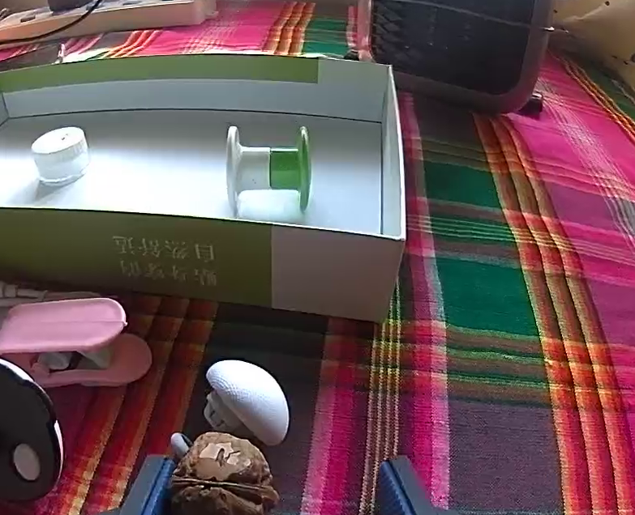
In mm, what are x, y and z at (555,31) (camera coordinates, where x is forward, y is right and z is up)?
(466, 262, 257)

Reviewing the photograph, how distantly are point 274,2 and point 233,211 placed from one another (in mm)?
411

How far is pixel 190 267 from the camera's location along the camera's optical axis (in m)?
0.156

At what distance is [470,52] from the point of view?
272 mm

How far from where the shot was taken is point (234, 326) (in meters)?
0.159

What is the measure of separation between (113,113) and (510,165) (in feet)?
0.736

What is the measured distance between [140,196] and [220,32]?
0.266 m

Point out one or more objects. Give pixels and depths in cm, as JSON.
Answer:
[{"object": "small heater", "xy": [458, 14], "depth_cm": 26.2}, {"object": "green-sided box", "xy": [147, 257], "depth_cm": 15.4}, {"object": "white cap", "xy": [58, 153], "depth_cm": 20.6}, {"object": "walnut", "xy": [223, 495], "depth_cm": 9.3}, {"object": "green spool", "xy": [268, 171], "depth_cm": 19.6}, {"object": "pink clip", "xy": [69, 333], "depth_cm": 12.3}]

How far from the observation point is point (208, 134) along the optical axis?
251 mm

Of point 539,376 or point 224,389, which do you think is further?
point 539,376

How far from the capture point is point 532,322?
17.0cm

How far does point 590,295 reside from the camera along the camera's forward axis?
0.604 feet

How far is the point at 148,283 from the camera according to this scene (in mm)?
163

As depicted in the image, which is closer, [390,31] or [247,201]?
[247,201]

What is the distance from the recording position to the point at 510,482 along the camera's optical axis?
123mm

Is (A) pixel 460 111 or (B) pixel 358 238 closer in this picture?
(B) pixel 358 238

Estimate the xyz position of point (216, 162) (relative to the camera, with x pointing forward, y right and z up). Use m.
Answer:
(0.231, -0.046, 0.046)

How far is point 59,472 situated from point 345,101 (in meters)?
0.225
